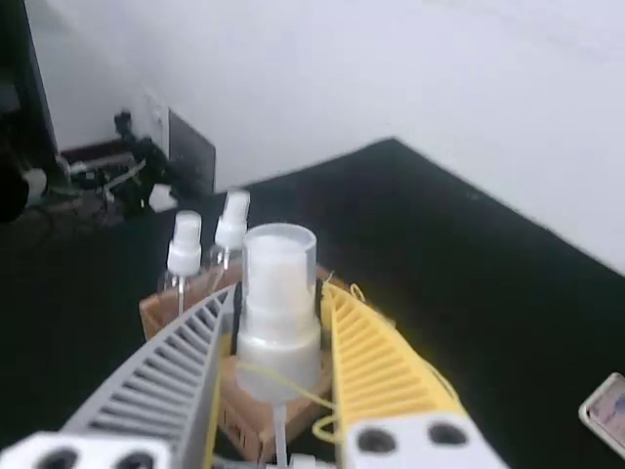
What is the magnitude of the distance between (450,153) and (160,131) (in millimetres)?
1116

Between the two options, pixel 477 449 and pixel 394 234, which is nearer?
pixel 477 449

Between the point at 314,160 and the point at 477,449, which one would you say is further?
the point at 314,160

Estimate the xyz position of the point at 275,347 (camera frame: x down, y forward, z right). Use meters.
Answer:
(0.032, 0.119, -0.006)

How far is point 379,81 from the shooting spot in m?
0.815

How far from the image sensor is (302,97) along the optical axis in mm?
978

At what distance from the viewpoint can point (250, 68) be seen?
1.077 m

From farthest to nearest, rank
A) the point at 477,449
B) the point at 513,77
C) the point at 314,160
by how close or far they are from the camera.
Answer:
1. the point at 314,160
2. the point at 513,77
3. the point at 477,449

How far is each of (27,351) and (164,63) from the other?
45.62 inches

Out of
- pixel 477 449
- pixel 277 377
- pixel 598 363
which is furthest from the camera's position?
pixel 598 363

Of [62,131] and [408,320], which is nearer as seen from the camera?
[408,320]

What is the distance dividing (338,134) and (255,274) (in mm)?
849

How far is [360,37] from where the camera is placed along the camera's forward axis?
81.1 centimetres

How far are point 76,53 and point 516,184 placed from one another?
4.854ft

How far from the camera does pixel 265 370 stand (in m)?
0.120

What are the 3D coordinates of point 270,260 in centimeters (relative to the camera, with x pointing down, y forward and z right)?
(0.8, 11.6, -0.7)

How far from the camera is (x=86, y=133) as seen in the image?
169.9cm

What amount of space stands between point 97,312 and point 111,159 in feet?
4.568

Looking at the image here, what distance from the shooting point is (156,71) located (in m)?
1.432

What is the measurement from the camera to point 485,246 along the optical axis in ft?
2.041

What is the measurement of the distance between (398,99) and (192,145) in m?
0.817

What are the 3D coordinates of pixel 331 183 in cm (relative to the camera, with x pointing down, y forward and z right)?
(-7.1, 70.1, 5.1)

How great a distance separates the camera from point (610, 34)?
0.541m
